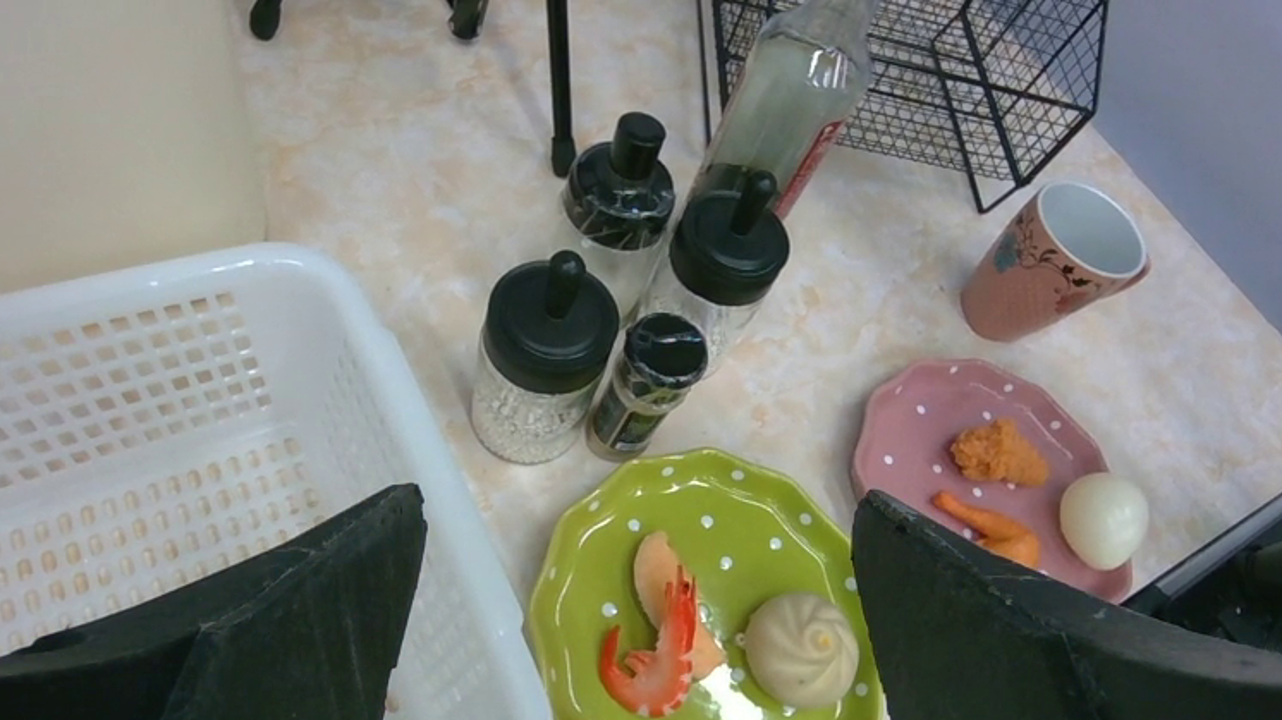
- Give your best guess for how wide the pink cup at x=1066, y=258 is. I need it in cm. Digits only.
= 7.7
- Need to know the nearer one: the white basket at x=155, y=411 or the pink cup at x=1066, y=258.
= white basket
